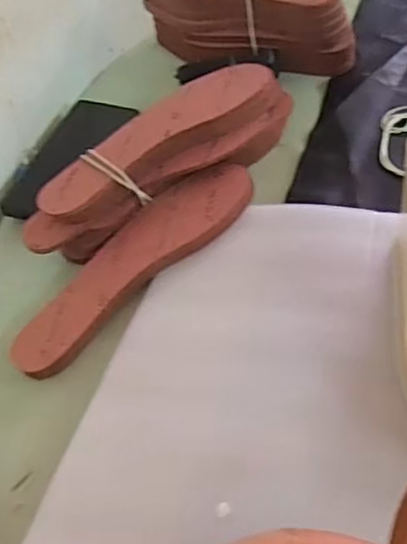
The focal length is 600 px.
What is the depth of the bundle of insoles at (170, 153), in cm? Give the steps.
Opposite edges: (23, 236), (281, 88)
Physical size ≈ 27.1 cm
Size in the image = √((281 − 23)² + (236 − 88)²) = 297 px
Depth = focal length × physical size / size in the image = 600 × 27.1 / 297 = 54.7 cm
